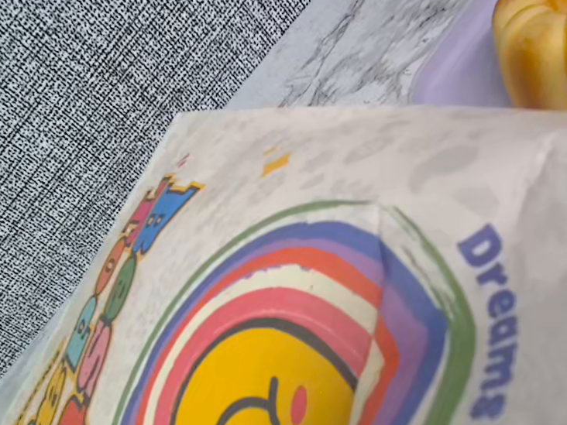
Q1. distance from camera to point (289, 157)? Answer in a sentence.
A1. Measured from the camera, point (289, 157) is 14.8 centimeters away.

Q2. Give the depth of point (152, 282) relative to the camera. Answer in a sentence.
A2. The depth of point (152, 282) is 15.9 centimeters.

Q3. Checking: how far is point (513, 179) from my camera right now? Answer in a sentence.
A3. From the lens, point (513, 179) is about 8.8 centimeters away.

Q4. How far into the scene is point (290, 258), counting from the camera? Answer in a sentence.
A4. The camera is separated from point (290, 258) by 11.7 centimeters.

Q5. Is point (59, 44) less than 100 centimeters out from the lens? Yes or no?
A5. yes

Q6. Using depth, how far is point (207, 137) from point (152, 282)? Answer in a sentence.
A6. As the crow flies, point (207, 137) to point (152, 282) is 5.7 centimeters.

